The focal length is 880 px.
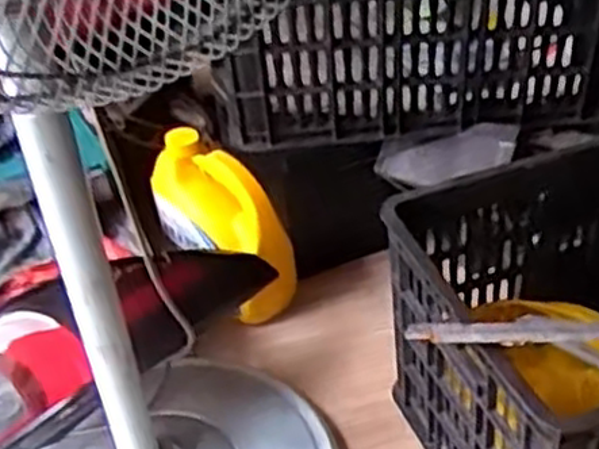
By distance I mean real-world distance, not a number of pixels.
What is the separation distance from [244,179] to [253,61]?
135mm

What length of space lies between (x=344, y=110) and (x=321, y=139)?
1.80 inches

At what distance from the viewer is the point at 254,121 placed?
1.078m

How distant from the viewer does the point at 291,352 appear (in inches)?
44.08

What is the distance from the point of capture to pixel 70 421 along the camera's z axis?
87.9 cm

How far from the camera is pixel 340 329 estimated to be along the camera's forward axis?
3.728 ft

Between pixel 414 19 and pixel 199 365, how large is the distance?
18.71 inches

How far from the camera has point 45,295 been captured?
34.10 inches

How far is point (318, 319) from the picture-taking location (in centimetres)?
116.1

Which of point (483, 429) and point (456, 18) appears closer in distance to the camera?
point (483, 429)

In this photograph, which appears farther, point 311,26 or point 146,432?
point 311,26

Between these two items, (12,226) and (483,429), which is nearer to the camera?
(483,429)

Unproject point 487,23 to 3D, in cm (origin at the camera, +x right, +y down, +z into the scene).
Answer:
(21.9, -23.2, 103.6)

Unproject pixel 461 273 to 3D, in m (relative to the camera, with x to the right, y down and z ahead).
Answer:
(0.190, 0.057, 1.024)

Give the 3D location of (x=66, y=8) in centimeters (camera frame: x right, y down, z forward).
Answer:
(-10.3, -9.6, 44.0)

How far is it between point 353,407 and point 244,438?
0.467 ft

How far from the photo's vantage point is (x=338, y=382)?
1.072m

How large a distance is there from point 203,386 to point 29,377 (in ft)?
0.680

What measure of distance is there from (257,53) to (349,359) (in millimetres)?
375

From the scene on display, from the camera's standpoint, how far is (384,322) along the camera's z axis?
1131 millimetres

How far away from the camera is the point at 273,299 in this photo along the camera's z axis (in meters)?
1.135

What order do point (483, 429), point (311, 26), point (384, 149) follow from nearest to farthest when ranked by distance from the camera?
point (483, 429) < point (311, 26) < point (384, 149)

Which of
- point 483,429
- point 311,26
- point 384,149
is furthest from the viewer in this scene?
point 384,149
